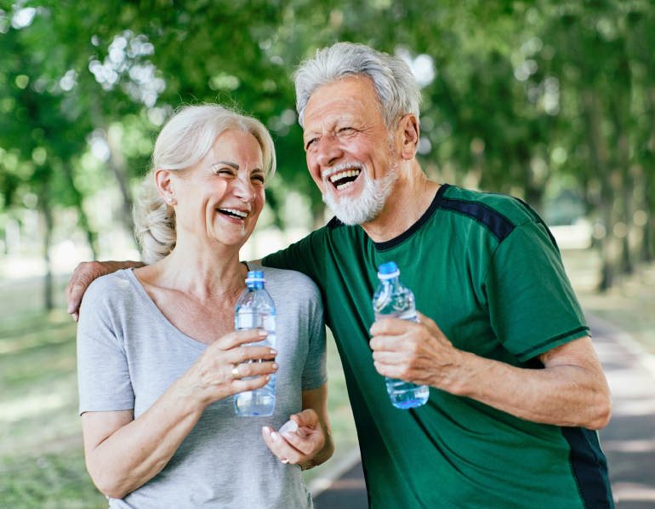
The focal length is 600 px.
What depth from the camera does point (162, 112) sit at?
999cm

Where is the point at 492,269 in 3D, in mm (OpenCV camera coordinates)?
(666, 60, 2434)

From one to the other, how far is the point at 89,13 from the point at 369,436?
5.09 meters

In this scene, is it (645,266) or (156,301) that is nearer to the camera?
(156,301)

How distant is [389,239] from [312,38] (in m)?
8.51

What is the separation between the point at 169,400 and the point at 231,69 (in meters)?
6.49

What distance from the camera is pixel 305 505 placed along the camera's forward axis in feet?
8.91

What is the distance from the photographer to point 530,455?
2486 mm

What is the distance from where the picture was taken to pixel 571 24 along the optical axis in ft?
48.2

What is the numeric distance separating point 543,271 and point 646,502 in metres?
4.28

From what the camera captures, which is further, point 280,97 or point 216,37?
point 280,97

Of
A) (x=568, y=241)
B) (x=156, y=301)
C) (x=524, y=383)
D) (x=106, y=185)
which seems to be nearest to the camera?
(x=524, y=383)

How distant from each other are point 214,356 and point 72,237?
54604 mm

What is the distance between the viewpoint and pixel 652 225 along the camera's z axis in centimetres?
2694

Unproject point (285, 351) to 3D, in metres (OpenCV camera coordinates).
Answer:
(-0.19, 0.43, 2.68)

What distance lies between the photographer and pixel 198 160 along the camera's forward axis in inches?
105

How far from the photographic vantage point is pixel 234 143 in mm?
2719

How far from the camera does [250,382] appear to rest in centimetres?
208

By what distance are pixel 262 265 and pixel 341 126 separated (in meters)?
0.98

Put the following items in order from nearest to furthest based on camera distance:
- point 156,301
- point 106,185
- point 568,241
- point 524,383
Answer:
point 524,383, point 156,301, point 106,185, point 568,241

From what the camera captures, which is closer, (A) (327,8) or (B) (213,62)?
(B) (213,62)

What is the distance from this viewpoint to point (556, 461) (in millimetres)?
2482

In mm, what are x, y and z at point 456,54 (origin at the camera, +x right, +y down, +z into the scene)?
(2581, -4012, 12102)
